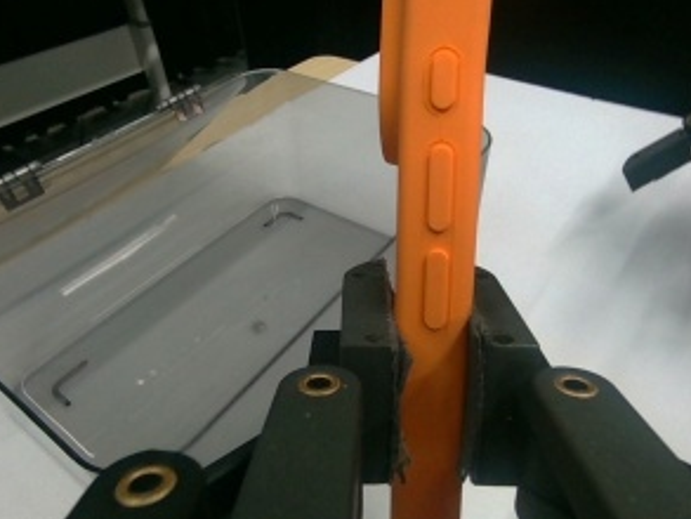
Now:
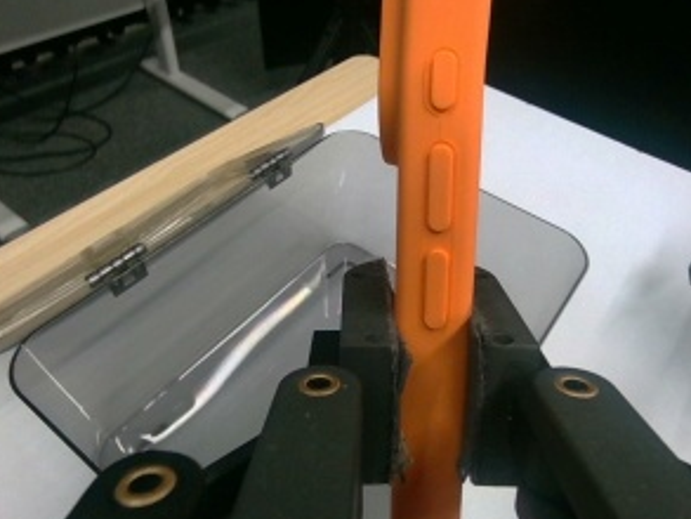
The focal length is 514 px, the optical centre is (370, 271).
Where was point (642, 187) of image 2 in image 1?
[596, 128]
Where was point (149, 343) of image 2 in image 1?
[80, 294]
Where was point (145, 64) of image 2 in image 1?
hidden
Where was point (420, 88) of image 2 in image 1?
moved
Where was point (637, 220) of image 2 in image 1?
[590, 155]
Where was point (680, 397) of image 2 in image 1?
[636, 303]
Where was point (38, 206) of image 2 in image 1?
hidden
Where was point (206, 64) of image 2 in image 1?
hidden
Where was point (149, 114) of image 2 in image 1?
hidden
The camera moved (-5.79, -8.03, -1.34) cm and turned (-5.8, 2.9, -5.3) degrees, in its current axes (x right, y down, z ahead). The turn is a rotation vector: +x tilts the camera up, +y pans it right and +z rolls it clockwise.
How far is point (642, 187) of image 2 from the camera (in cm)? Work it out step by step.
Match in image 1: (596, 128)
Lens distortion: small
Without the rotation = (596, 128) rotated by (5.8, -2.9, 5.3) degrees = (587, 95)
Disparity in y = 95 - 187 = -92 px
Pixels from centre = 95 - 271 = -176 px
Depth = (focal length · move down - pixels from centre · move ahead) / disparity = (514 · (-8.03) - (-176) · (-1.34)) / (-92) = (-4127.42 - 235.84) / (-92) = -4363.26 / (-92) = 47.4 cm
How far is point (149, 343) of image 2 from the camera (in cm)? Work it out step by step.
Match in image 1: (80, 294)
Lens distortion: small
Without the rotation = (80, 294) rotated by (5.8, -2.9, 5.3) degrees = (45, 213)
Disparity in y = 213 - 343 = -130 px
Pixels from centre = 213 - 271 = -58 px
Depth = (focal length · move down - pixels from centre · move ahead) / disparity = (514 · (-8.03) - (-58) · (-1.34)) / (-130) = (-4127.42 - 77.72) / (-130) = -4205.14 / (-130) = 32.3 cm
